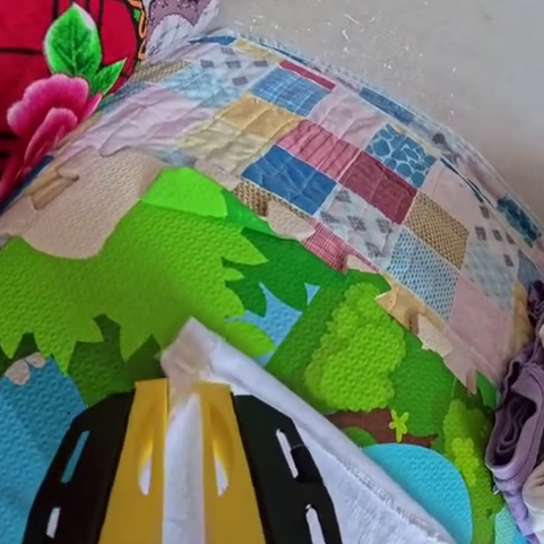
**Question:** Between pixel (317, 380) and pixel (356, 235), which is further from where the shot was taken?
**Answer:** Pixel (356, 235).

**Question:** Which one is farther, camera-wise: pixel (163, 208) or pixel (337, 486)?
**Answer:** Pixel (163, 208).

**Question:** Is distance camera to pixel (239, 288) smaller than 40 cm? Answer yes or no.
**Answer:** Yes.

**Question:** What is the distance between the camera and pixel (359, 359)?
**Answer:** 30.0 cm.

**Question:** I want to know how far pixel (127, 179) is from the camera.
**Answer:** 32.3 cm.

**Question:** How far is it from pixel (317, 380) over to pixel (356, 235)?
**Answer:** 18.5 cm.

